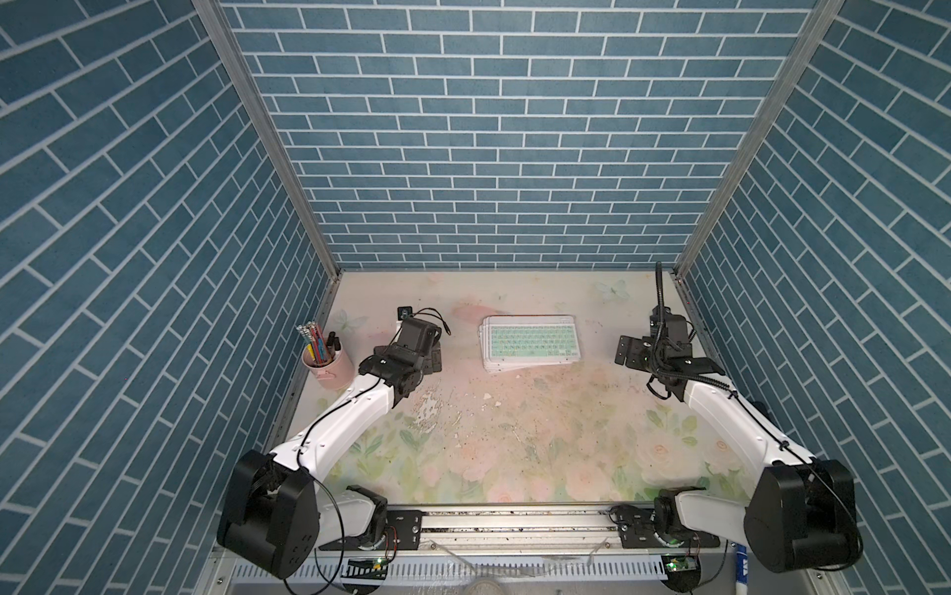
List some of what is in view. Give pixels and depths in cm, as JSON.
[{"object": "green key keyboard", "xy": [511, 339], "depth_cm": 102.3}, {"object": "white key keyboard", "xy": [491, 367], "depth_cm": 98.6}]
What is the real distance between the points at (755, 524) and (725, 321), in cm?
73.3
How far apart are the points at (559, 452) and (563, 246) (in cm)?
64.1
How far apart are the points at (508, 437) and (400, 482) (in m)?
0.266
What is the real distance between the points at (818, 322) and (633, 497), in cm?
53.2
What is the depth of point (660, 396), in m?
0.698
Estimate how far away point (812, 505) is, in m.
0.456
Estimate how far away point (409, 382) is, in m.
0.613
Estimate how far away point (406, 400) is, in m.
0.938
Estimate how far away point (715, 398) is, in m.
0.545
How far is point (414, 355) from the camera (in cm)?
64.4
